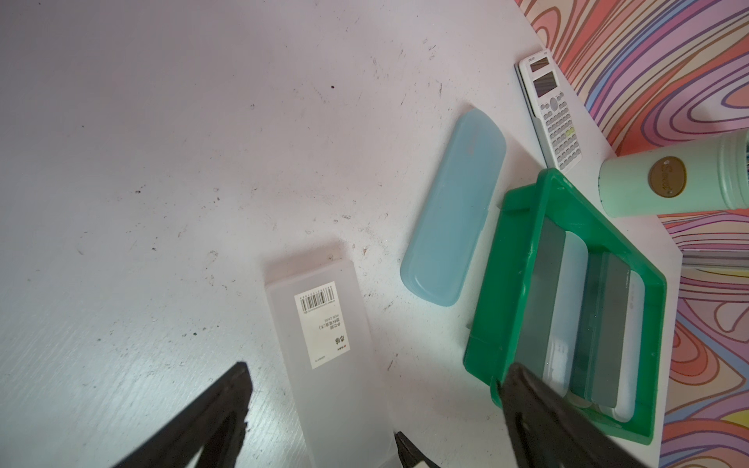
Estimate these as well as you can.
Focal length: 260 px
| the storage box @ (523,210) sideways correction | Right 175 millimeters. |
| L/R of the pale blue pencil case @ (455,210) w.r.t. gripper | Right. |
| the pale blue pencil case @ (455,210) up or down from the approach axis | Down. |
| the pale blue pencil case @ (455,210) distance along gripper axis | 202 millimeters. |
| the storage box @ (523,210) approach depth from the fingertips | 222 millimeters. |
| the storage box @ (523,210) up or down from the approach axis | Down. |
